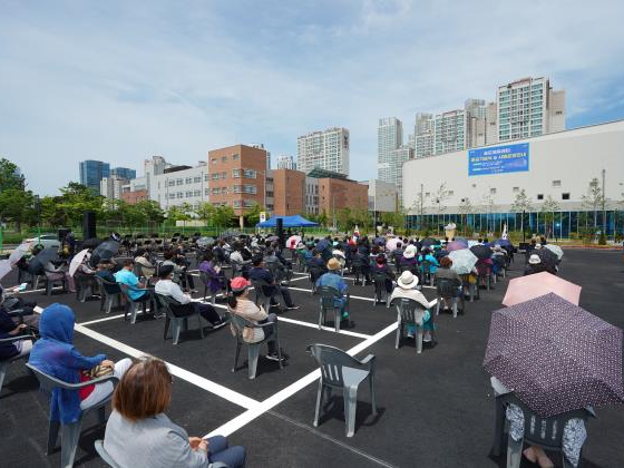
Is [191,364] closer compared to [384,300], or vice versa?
[191,364]

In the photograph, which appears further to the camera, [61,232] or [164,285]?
[61,232]

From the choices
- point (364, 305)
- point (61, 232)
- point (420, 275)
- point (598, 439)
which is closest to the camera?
point (598, 439)

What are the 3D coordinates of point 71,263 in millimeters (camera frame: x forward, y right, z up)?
(9980, -6707, -830)

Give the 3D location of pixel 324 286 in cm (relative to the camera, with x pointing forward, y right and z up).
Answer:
(719, 28, -110)

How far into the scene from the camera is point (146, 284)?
911cm

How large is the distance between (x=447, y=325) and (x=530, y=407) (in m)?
5.33

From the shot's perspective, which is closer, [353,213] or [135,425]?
[135,425]

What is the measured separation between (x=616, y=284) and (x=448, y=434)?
12.8 metres

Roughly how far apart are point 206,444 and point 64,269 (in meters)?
12.4

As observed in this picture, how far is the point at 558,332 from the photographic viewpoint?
2.42m

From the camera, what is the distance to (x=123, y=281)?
312 inches

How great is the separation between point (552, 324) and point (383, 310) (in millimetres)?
6455

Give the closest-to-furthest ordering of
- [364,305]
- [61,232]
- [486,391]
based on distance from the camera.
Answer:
1. [486,391]
2. [364,305]
3. [61,232]

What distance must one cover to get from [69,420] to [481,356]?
564cm

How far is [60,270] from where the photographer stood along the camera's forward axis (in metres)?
11.6

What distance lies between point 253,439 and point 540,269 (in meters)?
5.20

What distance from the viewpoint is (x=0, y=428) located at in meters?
4.03

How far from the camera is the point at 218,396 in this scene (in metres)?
4.62

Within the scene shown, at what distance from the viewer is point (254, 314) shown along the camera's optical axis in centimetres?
521

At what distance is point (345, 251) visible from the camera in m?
15.2

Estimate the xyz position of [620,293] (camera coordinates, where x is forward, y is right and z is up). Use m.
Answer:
(10.55, 9.79, -1.90)

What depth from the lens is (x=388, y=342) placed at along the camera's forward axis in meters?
6.46
